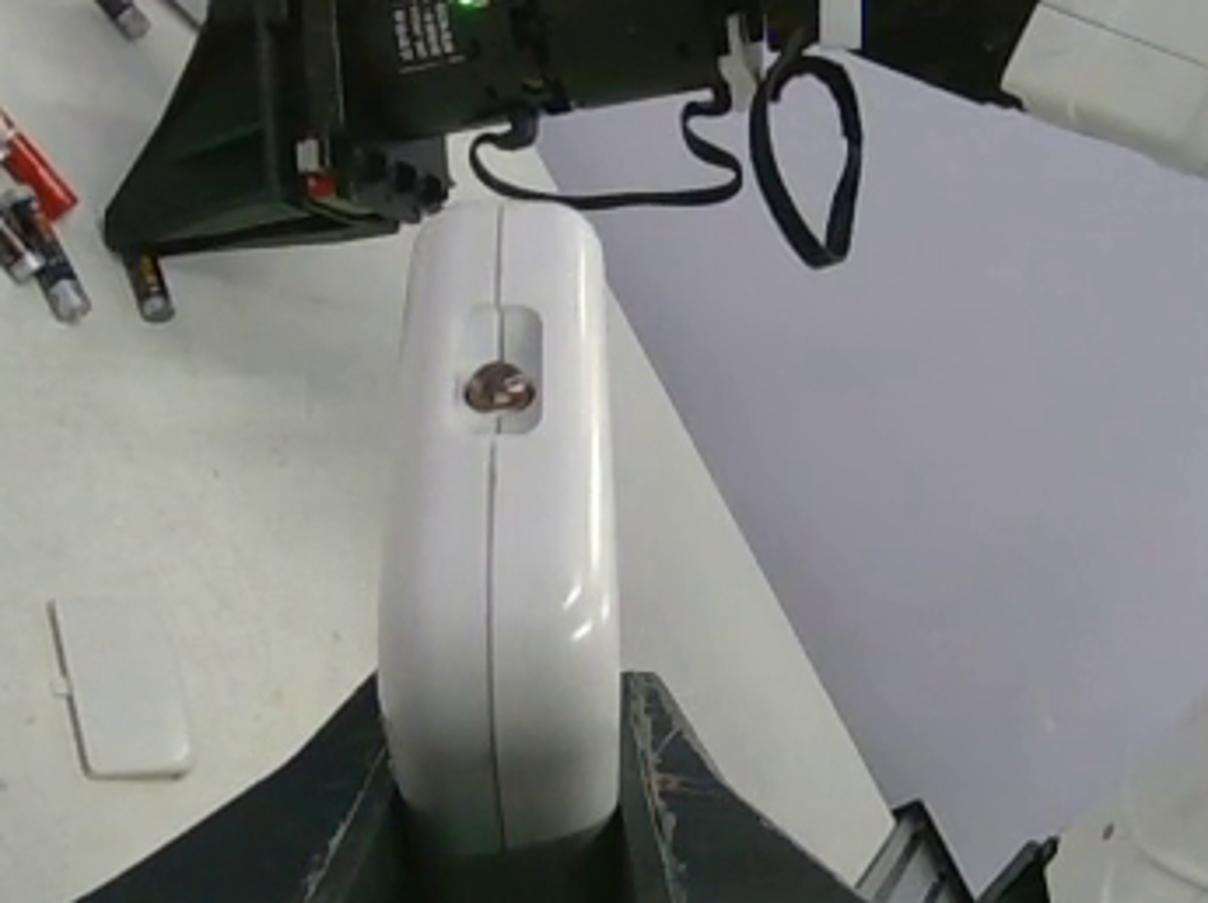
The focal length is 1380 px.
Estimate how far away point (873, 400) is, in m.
0.829
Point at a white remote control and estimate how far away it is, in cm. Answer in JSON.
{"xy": [495, 484], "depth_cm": 10.0}
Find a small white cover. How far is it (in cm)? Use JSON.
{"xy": [120, 687], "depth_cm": 35.6}
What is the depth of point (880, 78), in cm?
80.8
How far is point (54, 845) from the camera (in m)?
0.317
